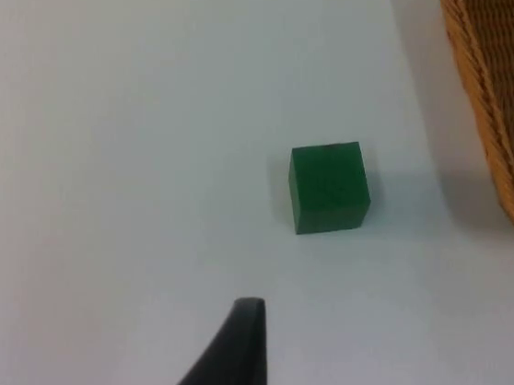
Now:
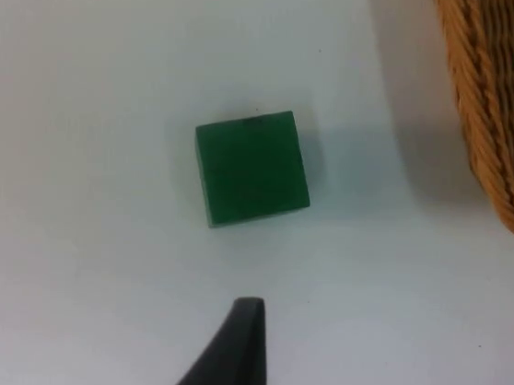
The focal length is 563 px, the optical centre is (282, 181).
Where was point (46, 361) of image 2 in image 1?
[172, 318]
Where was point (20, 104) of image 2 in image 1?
[173, 146]
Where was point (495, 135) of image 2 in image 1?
[507, 159]
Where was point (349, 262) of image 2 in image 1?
[403, 268]
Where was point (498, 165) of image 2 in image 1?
[510, 178]
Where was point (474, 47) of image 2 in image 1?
[488, 101]
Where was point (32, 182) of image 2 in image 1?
[175, 195]
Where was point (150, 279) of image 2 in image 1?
[251, 266]
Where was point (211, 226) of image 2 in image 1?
[297, 231]
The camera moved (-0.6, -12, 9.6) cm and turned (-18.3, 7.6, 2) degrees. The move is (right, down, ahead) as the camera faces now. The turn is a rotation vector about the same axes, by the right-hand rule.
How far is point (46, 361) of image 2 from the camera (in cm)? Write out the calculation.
Same point in image 1: (172, 318)
Lens distortion: small
With the camera's turn undone = (172, 318) rotated by (18.3, -7.6, -2) degrees = (97, 142)
Parallax in y = 142 - 361 = -219 px
Pixels from centre = 142 - 181 = -39 px
Depth = (focal length * move down - pixels from centre * move ahead) / parallax = (563 * (-12) - (-39) * 9.6) / (-219) = (-6756 - (-374.4)) / (-219) = -6381.6 / (-219) = 29.1 cm
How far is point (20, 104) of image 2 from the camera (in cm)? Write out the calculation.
Same point in image 1: (173, 146)
Lens distortion: small
With the camera's turn undone = (173, 146) rotated by (18.3, -7.6, -2) degrees = (76, -44)
Parallax in y = -44 - 104 = -148 px
Pixels from centre = -44 - 181 = -225 px
Depth = (focal length * move down - pixels from centre * move ahead) / parallax = (563 * (-12) - (-225) * 9.6) / (-148) = (-6756 - (-2160)) / (-148) = -4596 / (-148) = 31.1 cm
